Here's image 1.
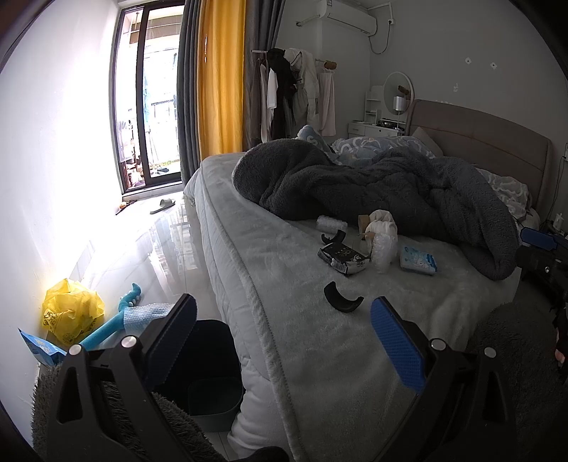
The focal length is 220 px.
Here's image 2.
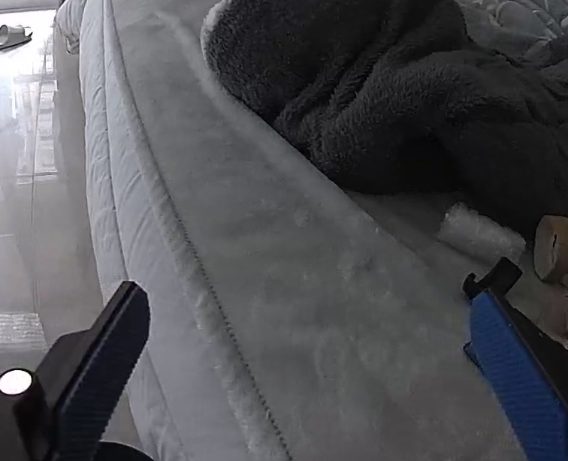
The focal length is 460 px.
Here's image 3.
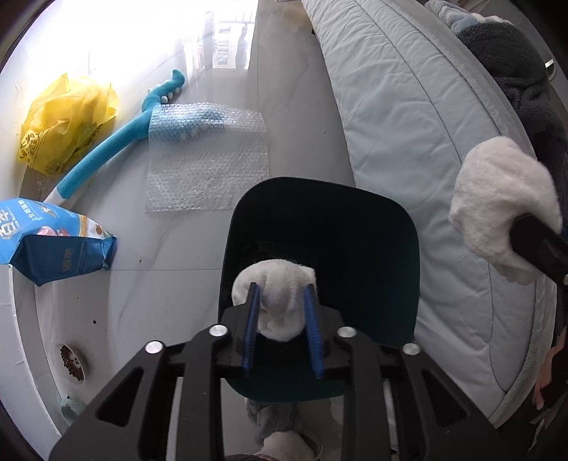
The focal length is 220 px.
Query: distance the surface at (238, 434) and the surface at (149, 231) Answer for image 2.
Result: 6.5 inches
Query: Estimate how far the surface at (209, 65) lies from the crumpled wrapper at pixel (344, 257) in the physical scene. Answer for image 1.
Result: 79.2 inches
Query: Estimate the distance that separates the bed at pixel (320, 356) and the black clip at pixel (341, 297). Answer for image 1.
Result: 3.3 inches
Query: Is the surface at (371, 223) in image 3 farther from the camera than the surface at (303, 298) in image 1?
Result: Nope
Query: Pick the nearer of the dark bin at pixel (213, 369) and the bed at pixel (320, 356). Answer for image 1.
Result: The bed
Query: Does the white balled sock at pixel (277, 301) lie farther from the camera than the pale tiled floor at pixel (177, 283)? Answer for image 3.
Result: Nope
